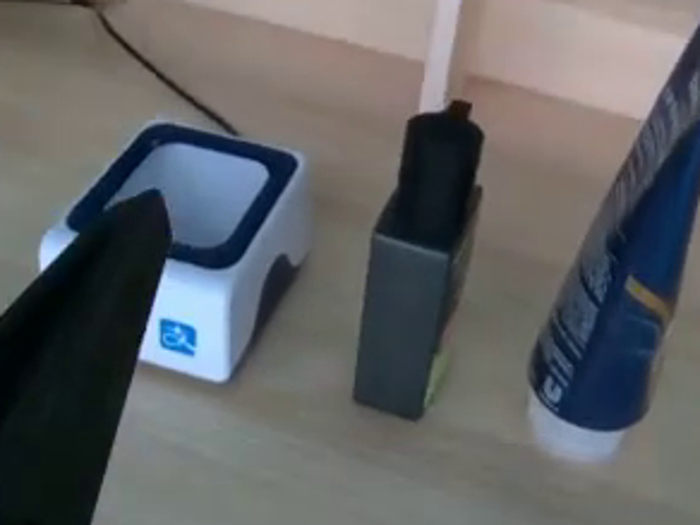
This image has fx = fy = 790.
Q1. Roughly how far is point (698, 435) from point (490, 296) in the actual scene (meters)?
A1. 0.124

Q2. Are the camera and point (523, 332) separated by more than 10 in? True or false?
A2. true

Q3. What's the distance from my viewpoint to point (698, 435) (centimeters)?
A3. 34.6

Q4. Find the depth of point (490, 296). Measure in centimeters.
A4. 41.2

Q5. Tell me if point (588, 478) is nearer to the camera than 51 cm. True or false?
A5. true

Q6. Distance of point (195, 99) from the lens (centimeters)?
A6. 56.2

